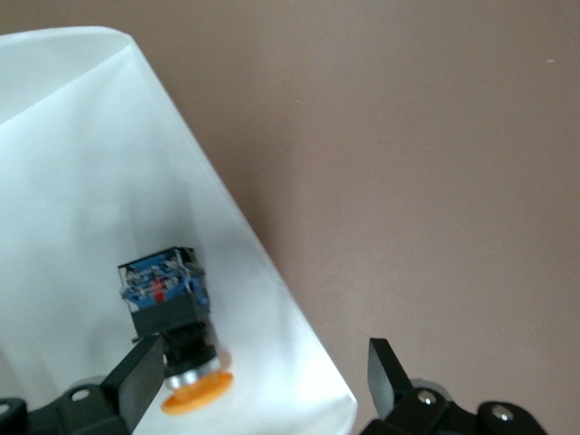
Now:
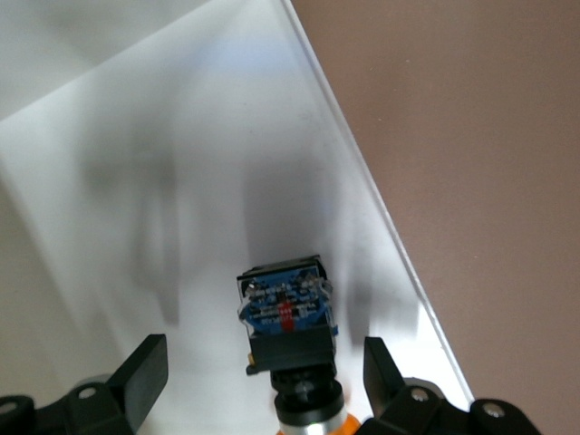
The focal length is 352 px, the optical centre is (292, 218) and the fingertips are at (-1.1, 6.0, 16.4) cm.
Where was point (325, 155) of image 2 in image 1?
[189, 172]
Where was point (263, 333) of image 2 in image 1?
[141, 306]
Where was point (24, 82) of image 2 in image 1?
out of view
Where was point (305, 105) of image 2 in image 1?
[170, 137]
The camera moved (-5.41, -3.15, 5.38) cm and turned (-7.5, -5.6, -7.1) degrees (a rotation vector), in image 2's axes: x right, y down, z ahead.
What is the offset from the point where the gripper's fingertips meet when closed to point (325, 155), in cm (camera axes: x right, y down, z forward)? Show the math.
Match in image 1: (189, 172)
Lens distortion: small
Corrected for the turn = (189, 172) rotated by (7.5, 5.6, 7.1) degrees = (232, 115)
Shift in x = 232 - 325 = -93 px
Pixels from centre = 232 - 292 = -60 px
Depth = (focal length · move right - pixels from centre · move ahead) / shift = (352 · (-5.41) - (-60) · 5.38) / (-93) = (-1904.32 - (-322.8)) / (-93) = -1581.52 / (-93) = 17.0 cm
Right of the camera = (x - centre x) · depth / focal length = (325 - 292) · 17.0 / 352 = 1.6 cm
Down from the camera = (y - centre y) · depth / focal length = (155 - 218) · 17.0 / 352 = -3.0 cm
From the fingertips = (right, down, depth) - fingertips = (1.6, -3.0, 17.0) - (-1.1, 6.0, 16.4) = (2.7, -9.0, 0.6) cm
Between the fingers? no
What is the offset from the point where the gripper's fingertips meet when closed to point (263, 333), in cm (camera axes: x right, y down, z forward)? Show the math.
Match in image 1: (141, 306)
Lens distortion: small
Corrected for the turn = (141, 306) rotated by (7.5, 5.6, 7.1) degrees = (176, 240)
Shift in y = 240 - 333 = -93 px
Pixels from centre = 240 - 218 = 22 px
Depth = (focal length · move down - pixels from centre · move ahead) / shift = (352 · (-3.15) - 22 · 5.38) / (-93) = (-1108.8 - 118.36) / (-93) = -1227.16 / (-93) = 13.2 cm
Right of the camera = (x - centre x) · depth / focal length = (263 - 292) · 13.2 / 352 = -1.1 cm
Down from the camera = (y - centre y) · depth / focal length = (333 - 218) · 13.2 / 352 = 4.3 cm
From the fingertips = (right, down, depth) - fingertips = (-1.1, 4.3, 13.2) - (-1.1, 6.0, 16.4) = (0.0, -1.7, -3.2) cm
Between the fingers? no
